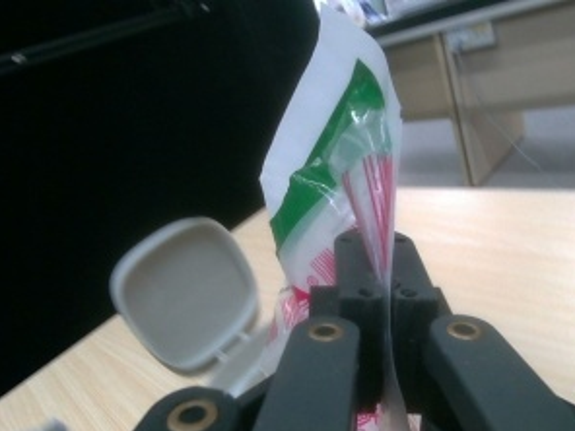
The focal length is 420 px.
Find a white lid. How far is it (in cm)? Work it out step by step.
Pixel: (183, 286)
Edge pixels: (134, 332), (239, 253)
Apparent size = √((239 − 134)² + (332 − 253)²) = 131 px
Real size ≈ 7.3 cm
Depth = focal length × real size / apparent size = 420 × 7.3 / 131 = 23.4 cm
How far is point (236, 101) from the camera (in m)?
0.825
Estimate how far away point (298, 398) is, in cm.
5.6
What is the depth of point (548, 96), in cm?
158.5
